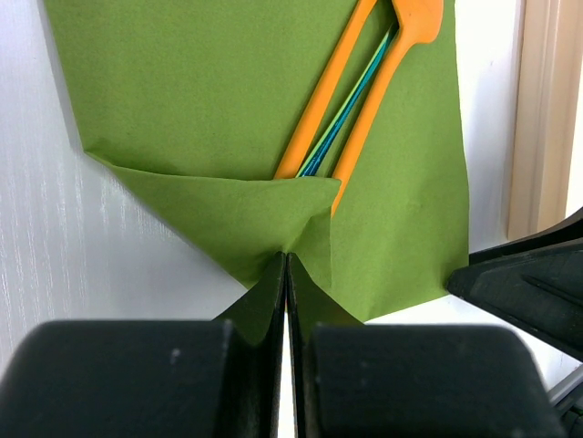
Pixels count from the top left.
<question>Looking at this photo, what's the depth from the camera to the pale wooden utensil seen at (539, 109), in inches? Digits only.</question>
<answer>9.5</answer>
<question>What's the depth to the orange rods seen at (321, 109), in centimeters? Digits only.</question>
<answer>15.0</answer>
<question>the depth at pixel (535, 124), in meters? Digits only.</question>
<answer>0.243</answer>
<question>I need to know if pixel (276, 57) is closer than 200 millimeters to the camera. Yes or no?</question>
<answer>yes</answer>
